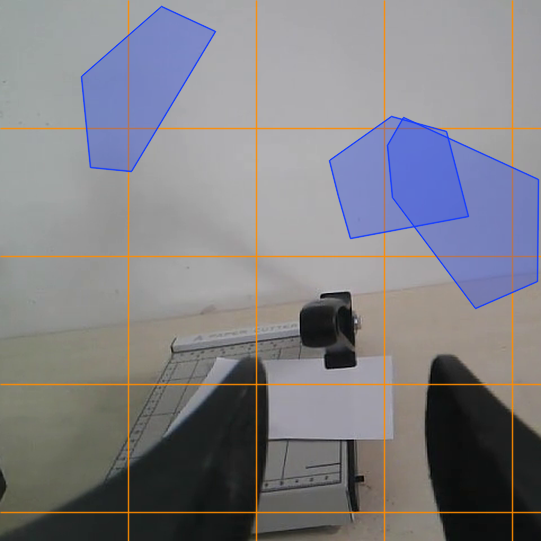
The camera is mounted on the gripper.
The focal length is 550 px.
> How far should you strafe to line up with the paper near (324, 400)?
left by 1.7cm
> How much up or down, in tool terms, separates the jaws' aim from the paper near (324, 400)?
down by 20.7cm
